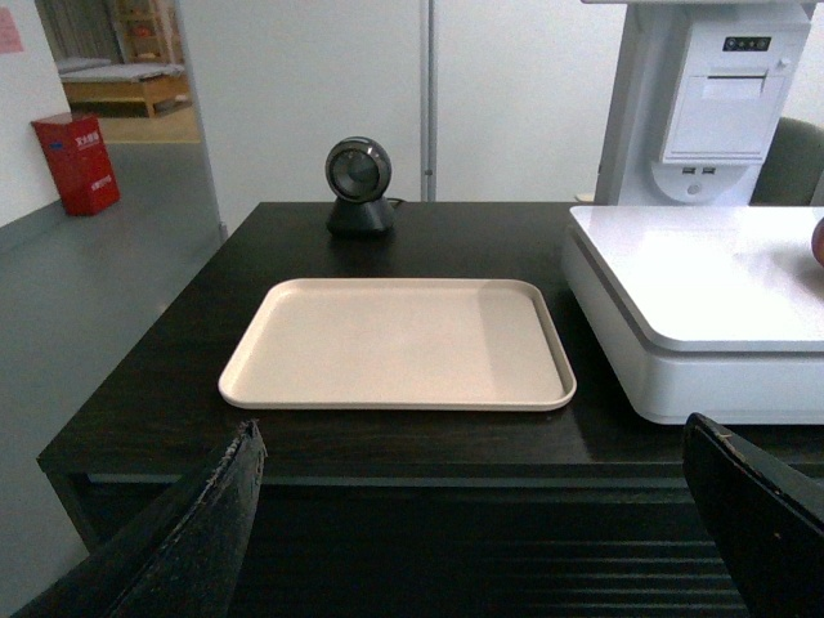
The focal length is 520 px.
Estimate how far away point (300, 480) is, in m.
0.390
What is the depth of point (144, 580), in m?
0.065
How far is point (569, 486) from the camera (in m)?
0.385
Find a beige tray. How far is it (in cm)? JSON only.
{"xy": [339, 344], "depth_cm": 51.7}
